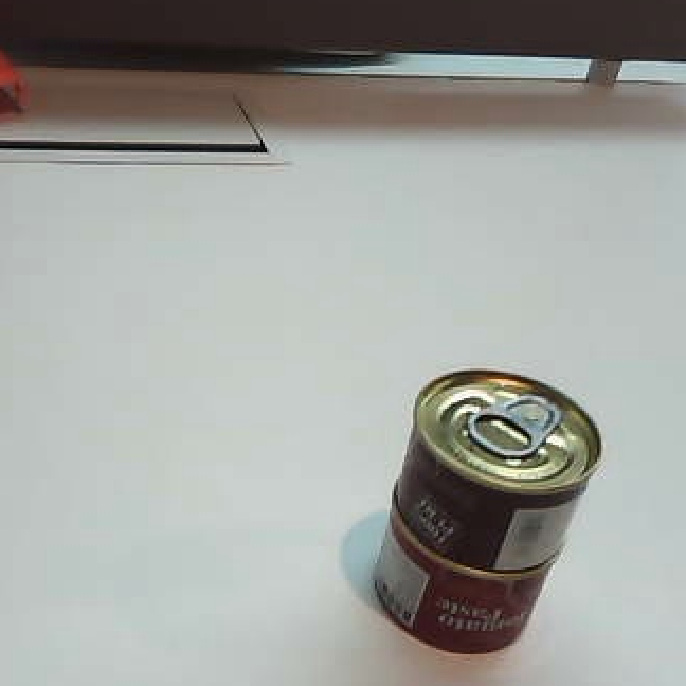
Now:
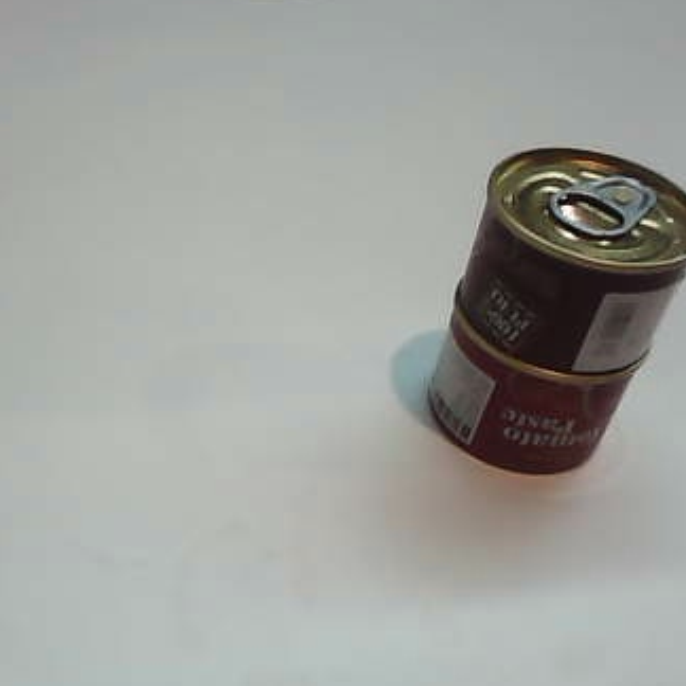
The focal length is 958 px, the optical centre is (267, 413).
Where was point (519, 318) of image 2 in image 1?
[445, 525]
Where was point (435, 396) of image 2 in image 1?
[379, 581]
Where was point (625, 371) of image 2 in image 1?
[542, 567]
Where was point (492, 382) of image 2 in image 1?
[426, 575]
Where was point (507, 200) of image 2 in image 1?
[430, 422]
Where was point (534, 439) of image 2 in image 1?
[467, 625]
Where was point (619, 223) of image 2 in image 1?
[527, 442]
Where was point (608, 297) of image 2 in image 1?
[519, 512]
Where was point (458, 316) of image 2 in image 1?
[395, 515]
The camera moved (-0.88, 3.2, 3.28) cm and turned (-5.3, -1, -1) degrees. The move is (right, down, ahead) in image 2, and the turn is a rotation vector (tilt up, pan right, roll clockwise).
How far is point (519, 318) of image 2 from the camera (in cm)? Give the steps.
Same point in image 1: (445, 525)
Lens distortion: small
With the camera's turn undone = (445, 525) rotated by (5.3, 1, 1) degrees = (460, 439)
Disparity in y = 439 - 318 = 121 px
Pixels from centre = 439 - 413 = 26 px
Depth = (focal length * move down - pixels from centre * move ahead) / disparity = (958 * 3.2 - 26 * 3.28) / 121 = (3065.6 - 85.28) / 121 = 2980.32 / 121 = 24.6 cm
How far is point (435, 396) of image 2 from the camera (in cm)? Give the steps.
Same point in image 1: (379, 581)
Lens distortion: small
With the camera's turn undone = (379, 581) rotated by (5.3, 1, 1) degrees = (392, 493)
Disparity in y = 493 - 396 = 97 px
Pixels from centre = 493 - 413 = 80 px
Depth = (focal length * move down - pixels from centre * move ahead) / disparity = (958 * 3.2 - 80 * 3.28) / 97 = (3065.6 - 262.4) / 97 = 2803.2 / 97 = 28.9 cm
